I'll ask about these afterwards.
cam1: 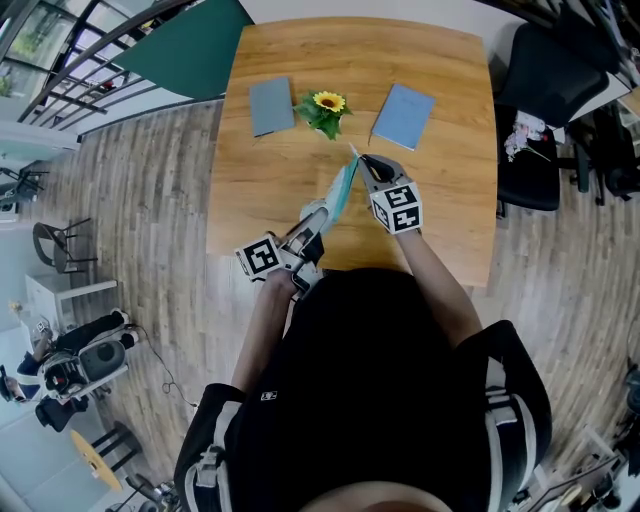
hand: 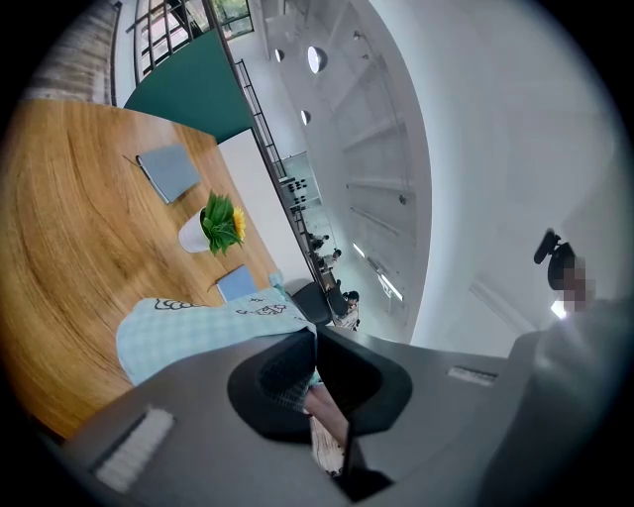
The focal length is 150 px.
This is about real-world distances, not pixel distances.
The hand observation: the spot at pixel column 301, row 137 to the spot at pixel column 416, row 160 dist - 5.14 m.
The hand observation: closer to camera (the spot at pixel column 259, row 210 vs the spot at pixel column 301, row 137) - The spot at pixel column 259, row 210.
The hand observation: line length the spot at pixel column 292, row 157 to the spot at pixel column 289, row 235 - 5.55 m.
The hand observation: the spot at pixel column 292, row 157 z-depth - 5.19 m.
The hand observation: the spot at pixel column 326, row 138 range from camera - 4.43 m.
